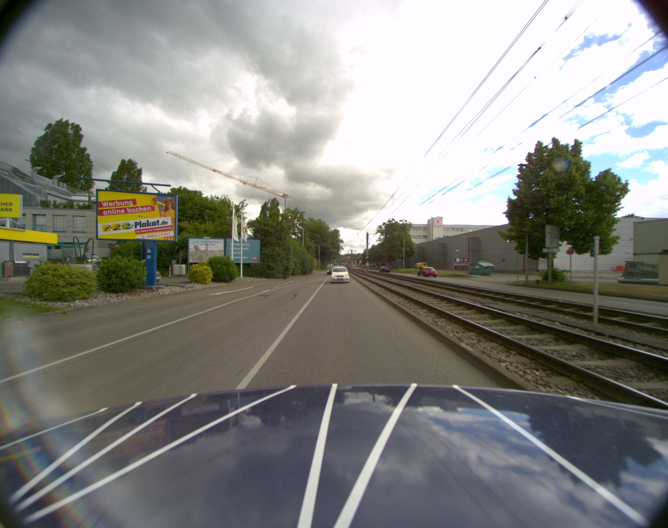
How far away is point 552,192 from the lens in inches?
675

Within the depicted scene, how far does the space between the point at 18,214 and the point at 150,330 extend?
19752 millimetres

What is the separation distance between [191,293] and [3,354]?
9.26 meters

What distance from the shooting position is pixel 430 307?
9.19m

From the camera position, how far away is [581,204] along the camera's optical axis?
17120 mm

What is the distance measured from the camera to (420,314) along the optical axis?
25.7 feet

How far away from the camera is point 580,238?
714 inches

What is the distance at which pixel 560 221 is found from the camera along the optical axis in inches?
687

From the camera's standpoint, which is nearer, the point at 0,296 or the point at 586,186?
the point at 0,296

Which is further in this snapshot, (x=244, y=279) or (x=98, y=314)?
(x=244, y=279)

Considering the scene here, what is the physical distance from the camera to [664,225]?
61.8 ft

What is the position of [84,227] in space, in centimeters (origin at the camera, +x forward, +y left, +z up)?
(2700, 2883, 452)

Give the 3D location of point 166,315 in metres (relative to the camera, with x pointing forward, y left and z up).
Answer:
(8.28, 5.94, -1.72)

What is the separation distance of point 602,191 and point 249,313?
24.7m

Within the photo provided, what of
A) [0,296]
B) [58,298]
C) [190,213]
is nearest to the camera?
[58,298]

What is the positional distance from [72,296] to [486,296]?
17.8m

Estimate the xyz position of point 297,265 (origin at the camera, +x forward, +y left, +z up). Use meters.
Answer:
(34.03, 5.48, 0.13)

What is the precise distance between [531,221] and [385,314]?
60.6 feet

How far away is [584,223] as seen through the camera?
16774mm

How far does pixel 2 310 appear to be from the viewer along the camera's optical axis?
702 centimetres

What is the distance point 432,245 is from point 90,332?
80205 millimetres

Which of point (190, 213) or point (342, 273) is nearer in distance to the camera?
point (342, 273)

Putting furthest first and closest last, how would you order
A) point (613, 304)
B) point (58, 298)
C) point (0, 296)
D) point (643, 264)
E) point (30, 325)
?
point (643, 264) > point (613, 304) > point (0, 296) > point (58, 298) > point (30, 325)
